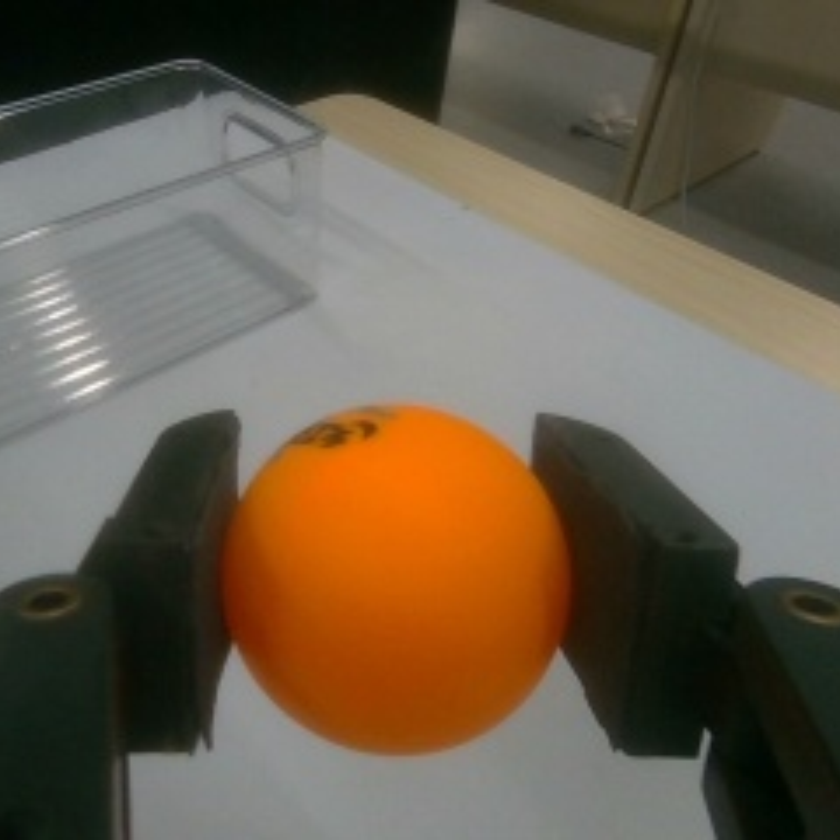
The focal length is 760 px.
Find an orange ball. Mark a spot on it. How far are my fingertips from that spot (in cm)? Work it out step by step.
Where the fingertips would meet: at (373, 464), depth ≈ 11.2 cm
Orange ball: at (393, 551), depth ≈ 7.0 cm
Ahead = object depth - fingertip depth = 7.0 - 11.2 = -4.2 cm
Right of the fingertips ≈ -0.1 cm
Down from the fingertips ≈ 0.6 cm
Total distance = √(ahead² + right² + down²) = √((-4.2)² + (-0.1)² + 0.6²) = 4.2 cm
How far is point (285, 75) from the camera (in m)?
1.257
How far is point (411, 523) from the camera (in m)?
0.071
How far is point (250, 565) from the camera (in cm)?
7.7
